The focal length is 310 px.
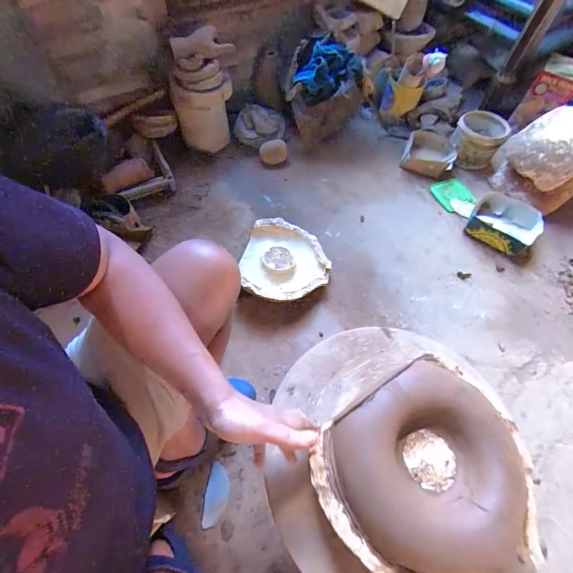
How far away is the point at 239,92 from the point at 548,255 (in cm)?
120.1

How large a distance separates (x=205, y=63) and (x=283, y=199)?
48.9 centimetres

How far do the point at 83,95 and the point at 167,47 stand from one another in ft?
1.317

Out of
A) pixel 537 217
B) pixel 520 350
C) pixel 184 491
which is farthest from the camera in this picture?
pixel 537 217

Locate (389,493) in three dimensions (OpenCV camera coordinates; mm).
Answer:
(130, 260, 388)

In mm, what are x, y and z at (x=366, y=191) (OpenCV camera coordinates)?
(275, -328, 1063)

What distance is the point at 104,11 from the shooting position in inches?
34.58

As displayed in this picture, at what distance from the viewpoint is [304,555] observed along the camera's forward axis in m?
0.418

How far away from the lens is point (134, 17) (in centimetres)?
91.1

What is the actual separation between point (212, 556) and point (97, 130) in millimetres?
1183

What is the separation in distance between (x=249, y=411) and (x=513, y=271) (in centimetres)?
100.1

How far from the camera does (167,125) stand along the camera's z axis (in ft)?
3.680

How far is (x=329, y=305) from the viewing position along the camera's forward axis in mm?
900

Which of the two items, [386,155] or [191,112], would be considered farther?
[386,155]

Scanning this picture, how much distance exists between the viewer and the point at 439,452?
0.417 meters

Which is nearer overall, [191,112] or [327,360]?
[327,360]

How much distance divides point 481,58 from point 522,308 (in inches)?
40.82

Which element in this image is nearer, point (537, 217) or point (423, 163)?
point (537, 217)

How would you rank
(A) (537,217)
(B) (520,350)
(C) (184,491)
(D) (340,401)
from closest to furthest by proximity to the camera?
(D) (340,401) → (C) (184,491) → (B) (520,350) → (A) (537,217)

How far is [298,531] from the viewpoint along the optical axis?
1.414ft

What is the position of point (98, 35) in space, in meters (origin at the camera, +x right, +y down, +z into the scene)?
(-0.566, -0.755, 0.926)

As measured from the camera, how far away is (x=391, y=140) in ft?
4.277

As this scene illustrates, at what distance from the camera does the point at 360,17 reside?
1147mm
